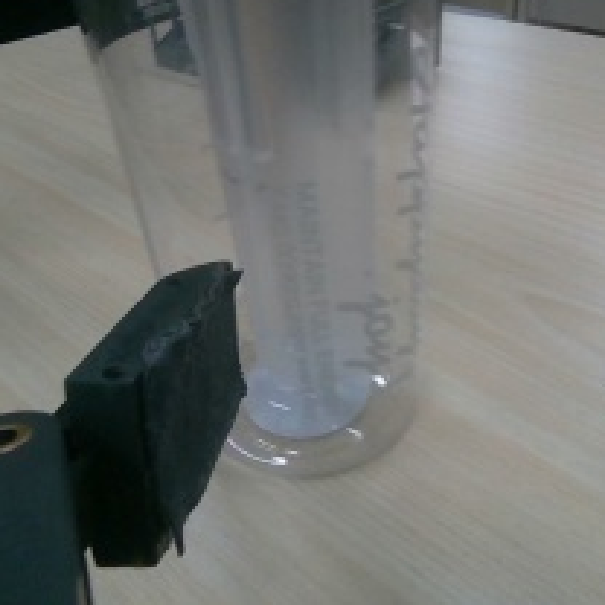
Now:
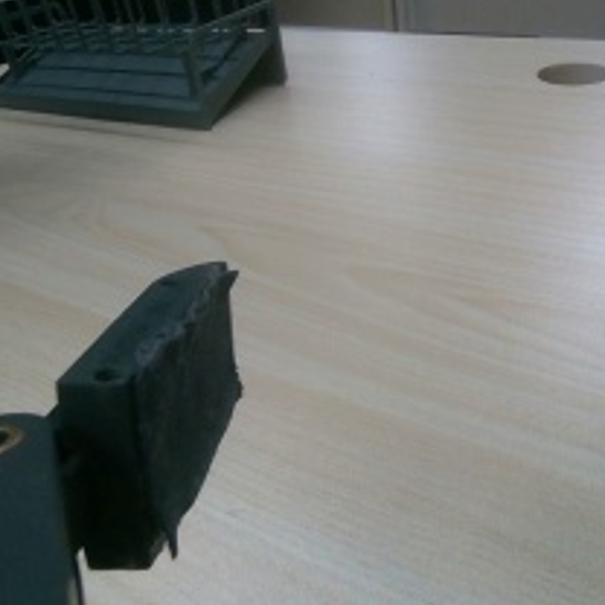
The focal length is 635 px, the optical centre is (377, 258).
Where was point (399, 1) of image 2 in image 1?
out of view
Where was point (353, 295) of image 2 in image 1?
[531, 329]
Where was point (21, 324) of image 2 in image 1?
hidden
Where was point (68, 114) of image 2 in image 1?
hidden
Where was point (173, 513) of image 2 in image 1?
on the gripper
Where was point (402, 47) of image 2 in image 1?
[560, 46]
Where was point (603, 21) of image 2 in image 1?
out of view
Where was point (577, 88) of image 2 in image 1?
out of view
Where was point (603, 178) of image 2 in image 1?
out of view
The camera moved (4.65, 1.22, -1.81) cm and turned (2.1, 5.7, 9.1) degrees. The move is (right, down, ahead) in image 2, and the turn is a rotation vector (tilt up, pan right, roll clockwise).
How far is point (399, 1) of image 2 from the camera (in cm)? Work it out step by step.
Match in image 1: out of view, so can't triangulate
Depth by eye ≈ 180.4 cm
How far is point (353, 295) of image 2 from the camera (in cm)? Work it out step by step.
Match in image 1: (531, 329)
Lens distortion: small
With the camera's turn undone = (531, 329) rotated by (-2.1, -5.7, -9.1) degrees = (477, 331)
Parallax in x = 477 − 353 = 124 px
Pixels from centre = 477 − 377 = 100 px
Depth = (focal length × move right − pixels from centre × move ahead) / parallax = (635 × 4.65 − 100 × (-1.81)) / 124 = (2952.75 − (-181)) / 124 = 3133.75 / 124 = 25.3 cm
